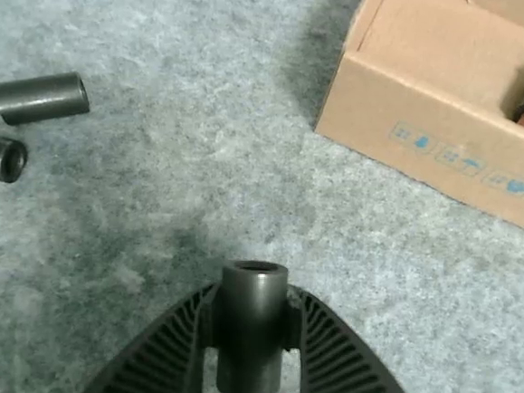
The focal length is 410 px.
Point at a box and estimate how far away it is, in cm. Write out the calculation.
Pixel: (403, 100)
Edge pixels: (319, 120), (509, 120)
Size in the image = 509 - 319 = 190 px
Real size ~ 7.9 cm
Distance = focal length * real size / size in the image = 410 * 7.9 / 190 = 17.0 cm
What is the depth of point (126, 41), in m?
0.208
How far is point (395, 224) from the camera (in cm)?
18.9
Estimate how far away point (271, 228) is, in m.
0.178
